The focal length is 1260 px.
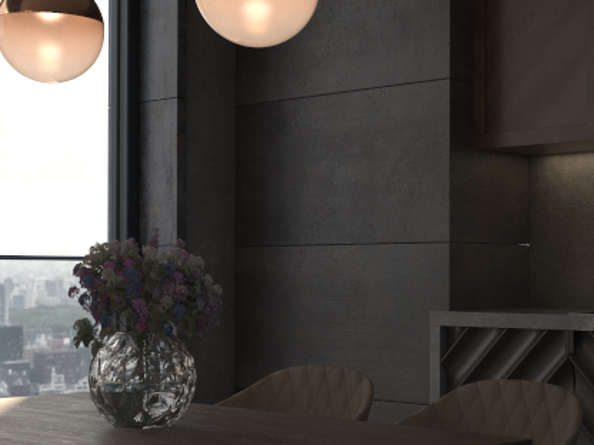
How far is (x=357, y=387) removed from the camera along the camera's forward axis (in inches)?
129

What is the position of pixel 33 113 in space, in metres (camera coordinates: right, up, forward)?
(-1.03, 0.43, 5.11)

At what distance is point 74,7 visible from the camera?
285 cm

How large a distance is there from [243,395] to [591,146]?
1766mm

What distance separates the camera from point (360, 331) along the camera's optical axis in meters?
4.89

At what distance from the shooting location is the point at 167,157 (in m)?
5.25

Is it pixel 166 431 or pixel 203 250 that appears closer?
pixel 166 431

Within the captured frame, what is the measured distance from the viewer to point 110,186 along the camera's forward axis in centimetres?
535

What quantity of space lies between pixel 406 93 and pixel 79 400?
205 centimetres

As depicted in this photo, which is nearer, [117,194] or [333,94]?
[333,94]

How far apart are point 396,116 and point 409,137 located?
0.11m

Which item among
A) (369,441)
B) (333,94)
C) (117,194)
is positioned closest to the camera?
(369,441)

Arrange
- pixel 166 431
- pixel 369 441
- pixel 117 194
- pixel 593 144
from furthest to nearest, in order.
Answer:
pixel 117 194 → pixel 593 144 → pixel 166 431 → pixel 369 441

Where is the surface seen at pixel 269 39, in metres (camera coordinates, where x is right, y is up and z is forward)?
(-0.05, 0.34, 2.39)

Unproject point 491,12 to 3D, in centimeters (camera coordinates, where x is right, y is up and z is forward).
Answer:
(72, 78, 465)

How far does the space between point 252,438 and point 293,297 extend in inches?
109

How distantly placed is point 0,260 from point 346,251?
52.2 inches

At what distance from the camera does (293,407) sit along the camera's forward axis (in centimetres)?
341

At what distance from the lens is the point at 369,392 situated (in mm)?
3215

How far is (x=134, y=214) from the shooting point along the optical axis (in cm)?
537

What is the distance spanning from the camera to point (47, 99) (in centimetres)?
516

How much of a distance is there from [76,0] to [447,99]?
2026 millimetres

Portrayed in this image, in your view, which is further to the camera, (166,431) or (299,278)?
(299,278)
